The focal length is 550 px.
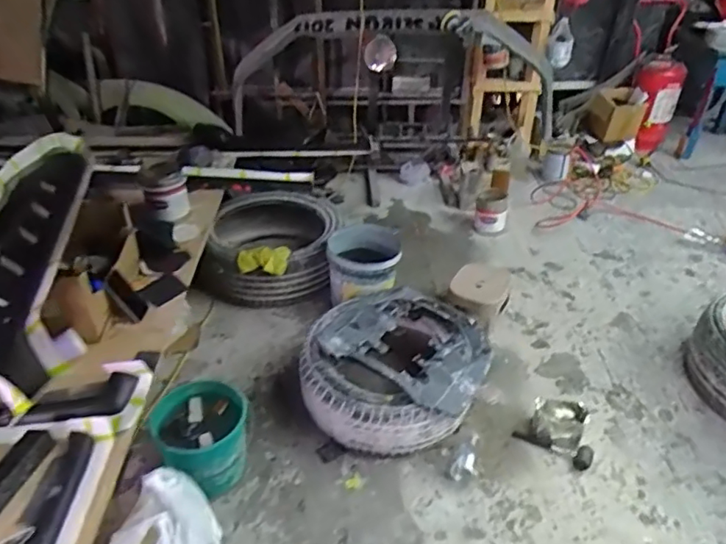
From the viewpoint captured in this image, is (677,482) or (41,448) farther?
(677,482)

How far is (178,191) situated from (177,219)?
0.383 ft

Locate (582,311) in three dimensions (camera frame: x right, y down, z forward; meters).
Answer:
(0.958, 0.171, 2.407)

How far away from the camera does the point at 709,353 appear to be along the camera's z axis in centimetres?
194.0

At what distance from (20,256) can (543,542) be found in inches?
65.22

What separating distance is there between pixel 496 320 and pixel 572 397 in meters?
0.449

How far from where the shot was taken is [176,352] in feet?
7.189

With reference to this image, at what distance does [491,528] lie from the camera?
1594 millimetres

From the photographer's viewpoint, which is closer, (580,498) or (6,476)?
(6,476)

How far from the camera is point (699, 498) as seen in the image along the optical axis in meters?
1.676

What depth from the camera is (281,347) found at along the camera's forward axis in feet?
7.065

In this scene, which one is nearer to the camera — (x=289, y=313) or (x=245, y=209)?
(x=289, y=313)

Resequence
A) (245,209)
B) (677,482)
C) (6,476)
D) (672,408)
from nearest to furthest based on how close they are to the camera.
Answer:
(6,476) → (677,482) → (672,408) → (245,209)

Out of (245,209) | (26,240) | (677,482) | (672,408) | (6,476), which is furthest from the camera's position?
(245,209)

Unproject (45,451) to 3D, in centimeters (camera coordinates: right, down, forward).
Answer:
(-77.0, 43.6, 133.8)

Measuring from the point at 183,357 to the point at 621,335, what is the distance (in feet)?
5.811

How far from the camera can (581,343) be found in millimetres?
2241

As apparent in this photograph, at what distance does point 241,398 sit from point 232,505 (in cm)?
31.1

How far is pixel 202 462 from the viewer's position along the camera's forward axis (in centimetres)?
158.0

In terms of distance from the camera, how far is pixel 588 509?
5.426 feet

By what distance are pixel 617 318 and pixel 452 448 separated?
103.3 cm

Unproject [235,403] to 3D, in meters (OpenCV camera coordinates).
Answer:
(-0.388, 0.401, 1.686)

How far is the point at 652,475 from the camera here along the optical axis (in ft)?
5.705
